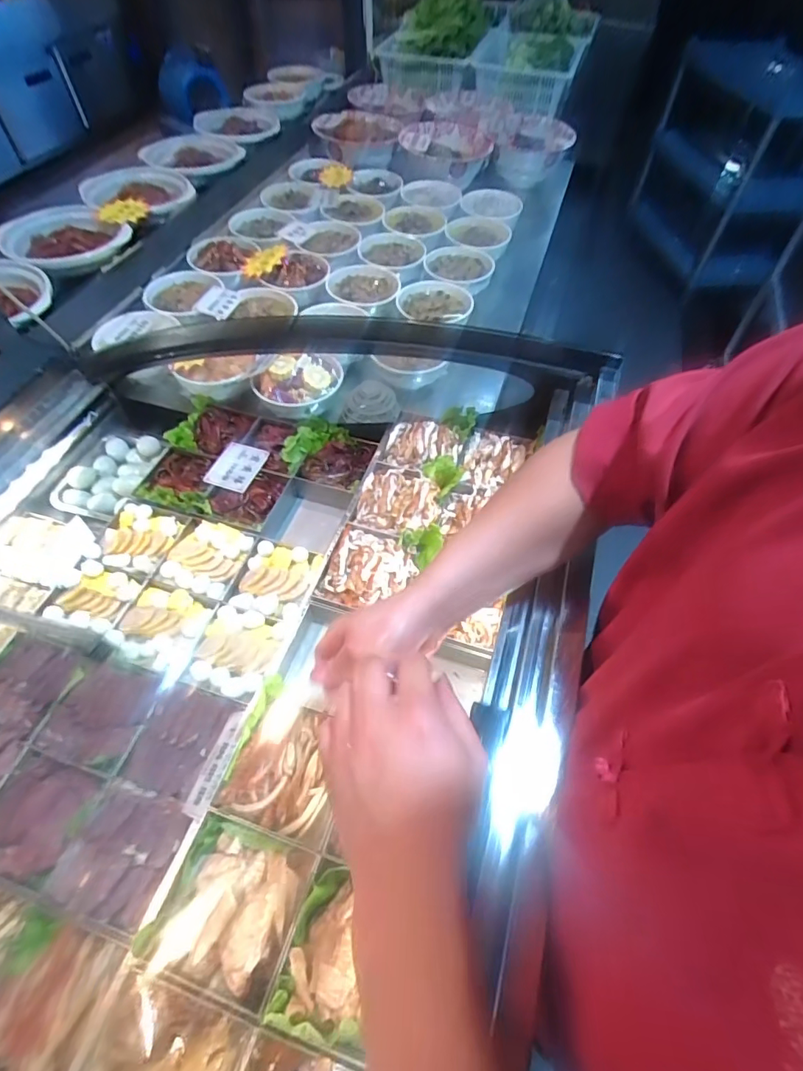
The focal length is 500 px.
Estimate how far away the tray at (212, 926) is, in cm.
46.2
